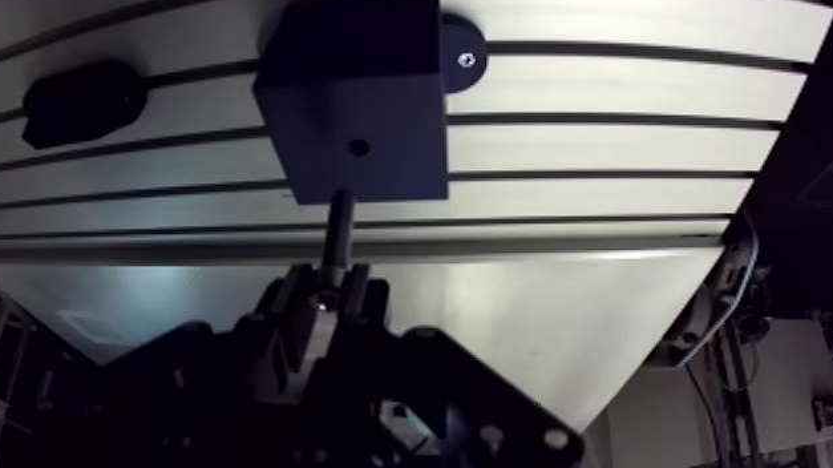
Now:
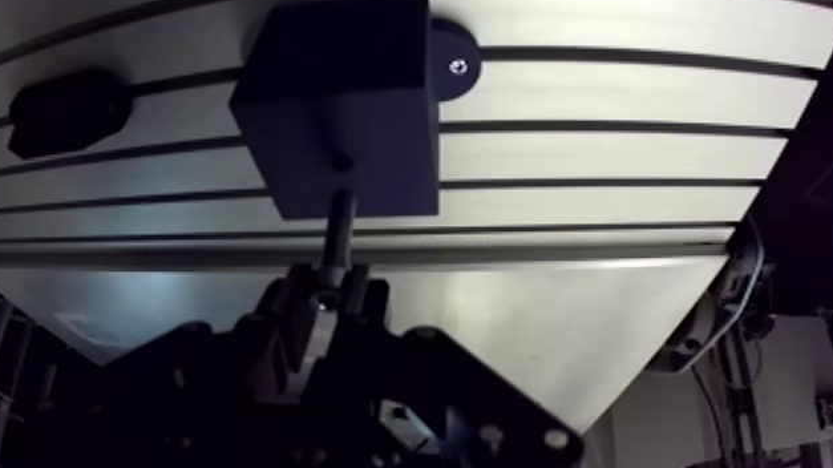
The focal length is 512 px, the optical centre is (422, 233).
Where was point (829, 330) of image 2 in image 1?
[825, 333]
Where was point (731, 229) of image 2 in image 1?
[726, 221]
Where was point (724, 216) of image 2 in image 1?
[720, 208]
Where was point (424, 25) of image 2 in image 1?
[436, 19]
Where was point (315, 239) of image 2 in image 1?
[322, 232]
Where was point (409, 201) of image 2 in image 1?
[421, 185]
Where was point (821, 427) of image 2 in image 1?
[818, 429]
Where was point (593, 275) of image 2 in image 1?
[593, 268]
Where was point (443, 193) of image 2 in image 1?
[450, 183]
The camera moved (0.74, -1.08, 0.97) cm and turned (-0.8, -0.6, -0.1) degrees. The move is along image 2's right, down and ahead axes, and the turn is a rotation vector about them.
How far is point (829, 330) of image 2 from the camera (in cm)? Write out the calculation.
Match in image 1: (825, 333)
Lens distortion: too large to triangulate
Depth: about 263.9 cm
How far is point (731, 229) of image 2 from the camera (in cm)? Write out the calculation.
Match in image 1: (726, 221)
Lens distortion: too large to triangulate
Depth: about 34.8 cm
